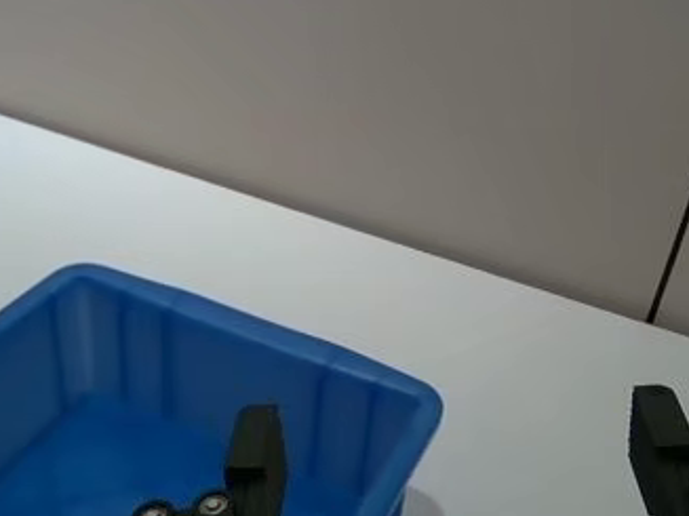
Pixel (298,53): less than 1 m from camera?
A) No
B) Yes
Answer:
B
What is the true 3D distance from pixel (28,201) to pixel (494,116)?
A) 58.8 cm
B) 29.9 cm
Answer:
B
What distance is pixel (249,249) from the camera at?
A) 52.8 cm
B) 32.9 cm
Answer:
A
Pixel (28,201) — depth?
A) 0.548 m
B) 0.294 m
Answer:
A
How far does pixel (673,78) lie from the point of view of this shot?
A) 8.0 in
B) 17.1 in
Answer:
B
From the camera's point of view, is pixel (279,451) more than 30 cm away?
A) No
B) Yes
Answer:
A
